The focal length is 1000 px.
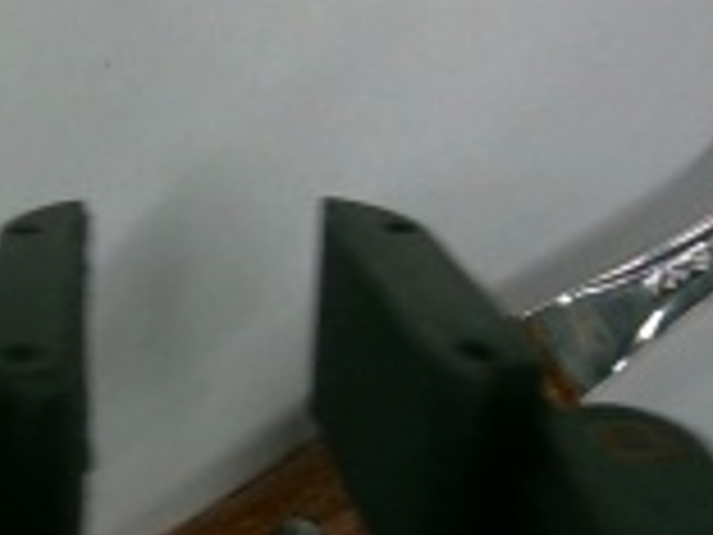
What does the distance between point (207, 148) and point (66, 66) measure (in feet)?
0.07

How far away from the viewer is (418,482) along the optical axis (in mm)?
82

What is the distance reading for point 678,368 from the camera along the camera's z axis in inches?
5.50

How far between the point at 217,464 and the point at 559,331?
4.7cm

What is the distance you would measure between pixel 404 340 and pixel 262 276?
0.158 ft

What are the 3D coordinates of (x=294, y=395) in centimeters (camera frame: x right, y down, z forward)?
(-0.8, 1.6, 13.0)

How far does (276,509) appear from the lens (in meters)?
0.13

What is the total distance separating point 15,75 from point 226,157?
0.03 meters

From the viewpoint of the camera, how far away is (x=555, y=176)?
0.443 feet

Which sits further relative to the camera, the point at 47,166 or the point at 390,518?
the point at 47,166

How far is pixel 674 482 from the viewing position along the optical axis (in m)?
0.07

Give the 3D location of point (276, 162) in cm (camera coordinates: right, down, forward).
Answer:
(-1.1, -1.3, 12.8)

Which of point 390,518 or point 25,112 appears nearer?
point 390,518

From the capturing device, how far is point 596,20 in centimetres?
13.5

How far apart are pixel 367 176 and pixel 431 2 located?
0.077ft

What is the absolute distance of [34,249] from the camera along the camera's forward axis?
0.09m

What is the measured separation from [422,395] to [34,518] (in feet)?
0.10

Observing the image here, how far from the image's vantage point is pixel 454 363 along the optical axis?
78 millimetres

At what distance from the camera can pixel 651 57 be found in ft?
0.45

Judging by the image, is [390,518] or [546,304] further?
[546,304]

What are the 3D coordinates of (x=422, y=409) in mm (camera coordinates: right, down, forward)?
(5, 11, 80)
